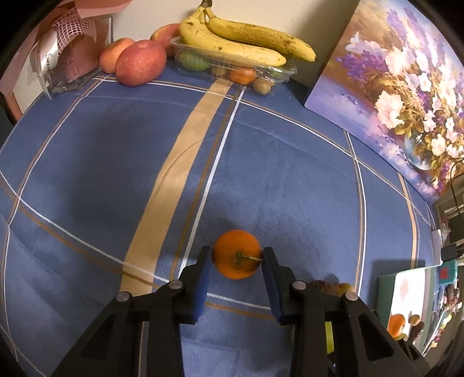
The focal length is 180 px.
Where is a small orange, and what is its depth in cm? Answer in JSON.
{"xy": [237, 250], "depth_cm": 10.9}
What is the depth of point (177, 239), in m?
0.13
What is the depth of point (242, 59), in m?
0.18
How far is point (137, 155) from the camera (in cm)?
14.6
